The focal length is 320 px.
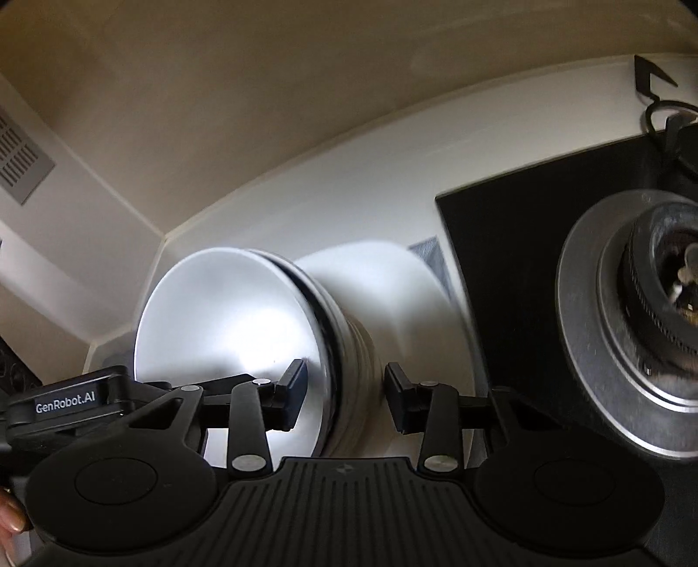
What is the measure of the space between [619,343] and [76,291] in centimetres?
52.5

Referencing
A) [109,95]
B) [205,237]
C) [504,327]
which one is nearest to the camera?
[504,327]

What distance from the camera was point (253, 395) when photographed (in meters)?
0.09

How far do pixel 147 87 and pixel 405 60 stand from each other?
281 mm

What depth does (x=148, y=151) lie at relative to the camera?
12.84 inches

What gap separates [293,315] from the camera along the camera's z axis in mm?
171

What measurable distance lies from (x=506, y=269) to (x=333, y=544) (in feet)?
0.75

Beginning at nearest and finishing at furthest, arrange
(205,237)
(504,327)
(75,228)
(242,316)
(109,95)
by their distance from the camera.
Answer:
1. (242,316)
2. (504,327)
3. (109,95)
4. (75,228)
5. (205,237)

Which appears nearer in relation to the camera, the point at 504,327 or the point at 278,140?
the point at 504,327

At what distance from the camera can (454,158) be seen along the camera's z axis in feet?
1.03

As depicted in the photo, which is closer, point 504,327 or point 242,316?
point 242,316

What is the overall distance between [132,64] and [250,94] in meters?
0.15

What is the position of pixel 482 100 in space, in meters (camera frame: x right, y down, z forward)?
(0.148, -0.204, 0.282)

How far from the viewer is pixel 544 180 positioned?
0.798ft

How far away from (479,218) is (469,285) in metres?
0.07

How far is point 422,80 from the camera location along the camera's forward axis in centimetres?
28.4

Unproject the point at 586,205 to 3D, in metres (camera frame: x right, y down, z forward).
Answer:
(0.202, -0.071, 0.209)

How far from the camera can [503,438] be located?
6.6 cm

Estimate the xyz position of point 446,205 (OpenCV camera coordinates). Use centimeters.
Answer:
(9.5, -7.9, 28.4)

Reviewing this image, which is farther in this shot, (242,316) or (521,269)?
(521,269)

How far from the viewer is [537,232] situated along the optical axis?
22.2 cm

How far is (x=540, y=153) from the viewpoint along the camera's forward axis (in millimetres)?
262

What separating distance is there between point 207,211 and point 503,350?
0.39 m
